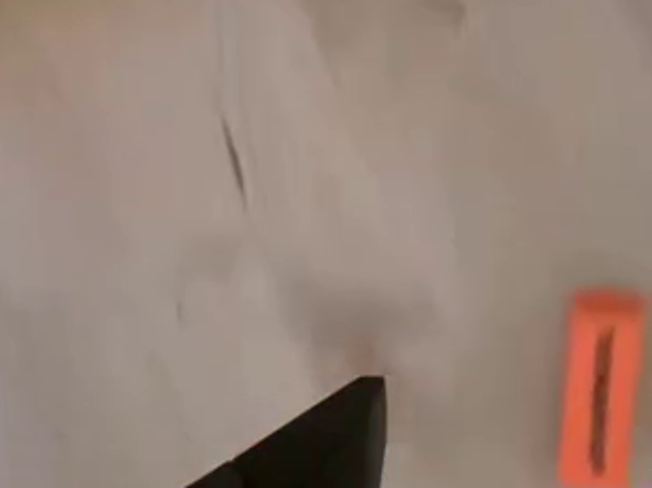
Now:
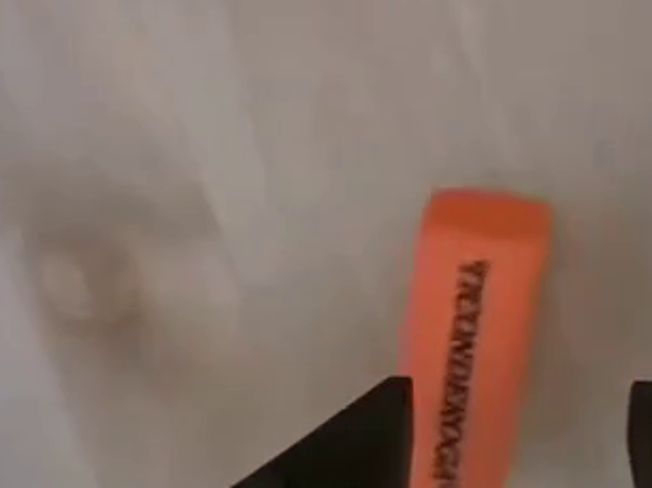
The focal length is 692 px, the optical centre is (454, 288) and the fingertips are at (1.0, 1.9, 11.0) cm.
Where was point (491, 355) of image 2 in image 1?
[619, 384]
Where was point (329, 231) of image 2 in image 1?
[509, 318]
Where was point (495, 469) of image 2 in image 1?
[626, 456]
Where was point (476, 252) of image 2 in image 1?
[606, 321]
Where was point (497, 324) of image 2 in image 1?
[622, 364]
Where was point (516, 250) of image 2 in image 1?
[630, 320]
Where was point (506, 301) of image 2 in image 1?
[626, 350]
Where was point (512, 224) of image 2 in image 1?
[626, 306]
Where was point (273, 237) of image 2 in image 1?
[476, 324]
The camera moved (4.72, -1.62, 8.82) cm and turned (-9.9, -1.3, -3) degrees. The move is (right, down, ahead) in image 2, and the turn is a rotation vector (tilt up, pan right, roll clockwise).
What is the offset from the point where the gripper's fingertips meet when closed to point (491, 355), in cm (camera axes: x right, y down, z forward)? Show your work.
Same point in image 1: (619, 384)
Lens distortion: small
Without the rotation = (619, 384) rotated by (9.9, 1.3, 3) degrees = (632, 273)
Shift in x = 632 - 491 = 141 px
Pixels from centre = 632 - 454 = 178 px
Depth = (focal length * move right - pixels from centre * move ahead) / shift = (692 * 4.72 - 178 * 8.82) / 141 = (3266.24 - 1569.96) / 141 = 1696.28 / 141 = 12.0 cm
Right of the camera = (x - centre x) * depth / focal length = (491 - 454) * 12.0 / 692 = 0.6 cm
Down from the camera = (y - centre y) * depth / focal length = (355 - 288) * 12.0 / 692 = 1.2 cm
Offset = (right, down, depth) - fingertips = (0.6, 1.2, 12.0) - (1.0, 1.9, 11.0) = (-0.4, -0.7, 1.0) cm
Would the fingertips close on that exact spot? maybe
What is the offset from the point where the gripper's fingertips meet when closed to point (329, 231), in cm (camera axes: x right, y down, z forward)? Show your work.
Same point in image 1: (509, 318)
Lens distortion: small
Without the rotation = (509, 318) rotated by (9.9, 1.3, 3) degrees = (527, 201)
Shift in x = 527 - 329 = 198 px
Pixels from centre = 527 - 454 = 73 px
Depth = (focal length * move right - pixels from centre * move ahead) / shift = (692 * 4.72 - 73 * 8.82) / 198 = (3266.24 - 643.86) / 198 = 2622.38 / 198 = 13.2 cm
Right of the camera = (x - centre x) * depth / focal length = (329 - 454) * 13.2 / 692 = -2.4 cm
Down from the camera = (y - centre y) * depth / focal length = (231 - 288) * 13.2 / 692 = -1.1 cm
Offset = (right, down, depth) - fingertips = (-2.4, -1.1, 13.2) - (1.0, 1.9, 11.0) = (-3.4, -3.0, 2.2) cm
Would the fingertips close on that exact spot? no
